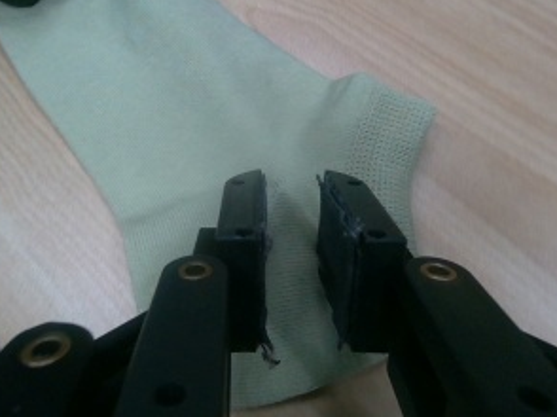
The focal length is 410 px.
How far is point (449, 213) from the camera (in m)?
0.113
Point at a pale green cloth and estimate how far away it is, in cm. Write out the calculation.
Location: (180, 105)
Edge pixels: (116, 213), (373, 80)
Apparent size = √((373 - 116)² + (213 - 80)²) = 289 px
Physical size ≈ 7.5 cm
Depth = focal length × physical size / apparent size = 410 × 7.5 / 289 = 10.6 cm
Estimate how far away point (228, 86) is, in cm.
11.2
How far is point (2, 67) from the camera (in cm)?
14.7
